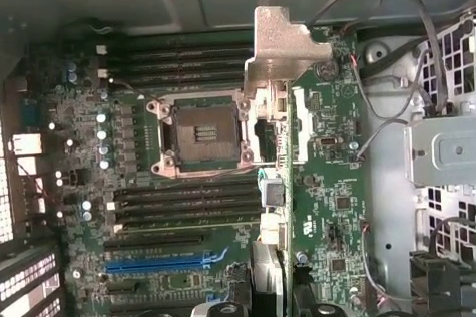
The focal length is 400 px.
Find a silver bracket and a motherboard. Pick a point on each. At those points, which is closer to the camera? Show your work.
Silver bracket: pixel (450, 150), depth: about 28.5 cm
Motherboard: pixel (162, 176), depth: about 36.1 cm
Compare the depths: 28.5 < 36.1
Closer to the camera: silver bracket
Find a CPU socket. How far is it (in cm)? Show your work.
Position in the image: (204, 140)
Opposite edges: (159, 137), (249, 130)
Apparent size = sqrt((249 - 159)^2 + (137 - 130)^2) = 90 px
Real size: about 8.1 cm
Distance from the camera = focal length * real size / apparent size = 400 * 8.1 / 90 = 36.0 cm
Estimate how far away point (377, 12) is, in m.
0.334
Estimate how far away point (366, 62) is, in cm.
37.4
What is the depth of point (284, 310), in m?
0.131
